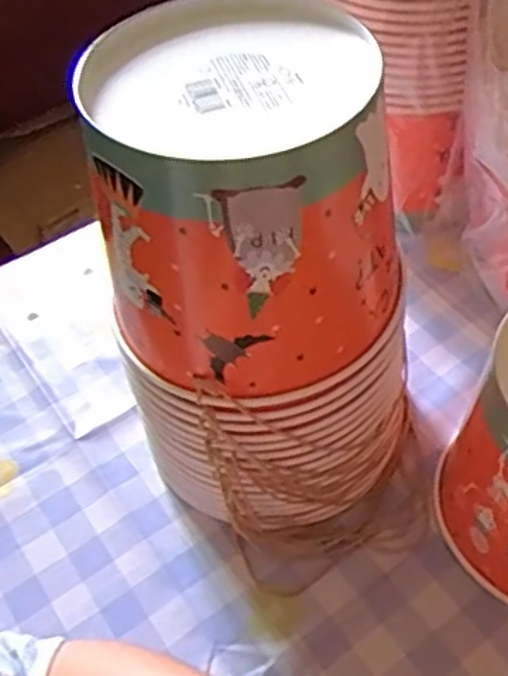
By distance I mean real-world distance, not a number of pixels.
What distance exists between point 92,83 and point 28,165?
2.406 feet

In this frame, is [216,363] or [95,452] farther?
[95,452]

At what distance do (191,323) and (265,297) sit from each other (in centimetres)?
3.9

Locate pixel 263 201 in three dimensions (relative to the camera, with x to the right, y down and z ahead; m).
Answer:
(0.004, -0.054, 0.314)

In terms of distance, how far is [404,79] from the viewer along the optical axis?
51.3cm

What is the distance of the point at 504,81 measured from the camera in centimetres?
42.0

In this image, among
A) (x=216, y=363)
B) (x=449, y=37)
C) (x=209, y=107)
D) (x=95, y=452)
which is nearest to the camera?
(x=209, y=107)

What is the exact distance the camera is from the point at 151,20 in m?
0.372

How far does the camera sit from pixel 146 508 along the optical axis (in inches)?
20.33

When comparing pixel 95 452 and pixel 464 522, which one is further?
pixel 95 452

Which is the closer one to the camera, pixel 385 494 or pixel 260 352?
pixel 260 352

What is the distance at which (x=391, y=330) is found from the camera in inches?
16.43

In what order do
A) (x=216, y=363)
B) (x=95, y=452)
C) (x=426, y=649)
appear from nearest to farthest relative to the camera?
(x=216, y=363) → (x=426, y=649) → (x=95, y=452)

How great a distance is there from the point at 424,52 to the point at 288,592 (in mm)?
344

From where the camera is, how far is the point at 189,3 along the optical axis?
376 millimetres

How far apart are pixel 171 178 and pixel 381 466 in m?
0.262

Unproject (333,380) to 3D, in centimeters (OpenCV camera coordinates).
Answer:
(4.1, 2.1, 40.2)

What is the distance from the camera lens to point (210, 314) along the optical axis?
14.10 inches

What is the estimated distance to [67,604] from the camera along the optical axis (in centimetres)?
48.5

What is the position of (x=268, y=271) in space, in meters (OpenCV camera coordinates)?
(0.007, -0.028, 0.338)

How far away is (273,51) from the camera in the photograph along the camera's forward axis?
1.202 feet

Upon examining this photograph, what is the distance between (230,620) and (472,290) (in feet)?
1.053

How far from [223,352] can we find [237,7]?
163mm
